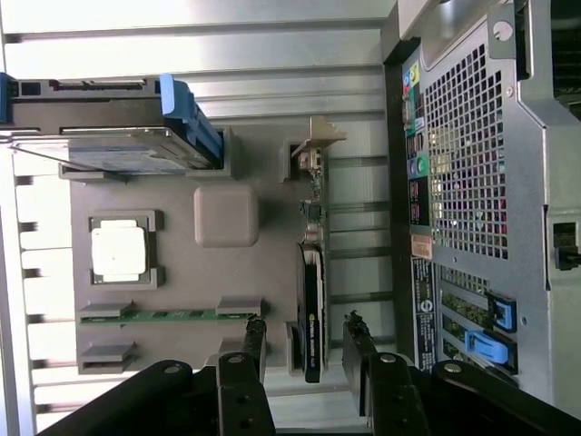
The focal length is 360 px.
1. Find the depth of point (379, 272). I need it in mm. Leave out the unit.
314
2. Tell me the distance from the camera to point (566, 218). I need it in mm. Leave out the unit.
145
3. What's the depth of point (84, 234) in this frame (mm)? Leave out the unit.
299
4. Which is nearer to the camera, would you say: point (125, 207) or point (211, 377)?
point (211, 377)
5. From where this photo was taken, how far away is point (88, 295) (mm)? Leave out the unit.
299
6. Checking: how far is point (379, 272) from point (566, 218) (mm)? Leave out the unit.
179
7. How far from the camera would you say point (168, 154) is (mm)? Leave out the unit.
208
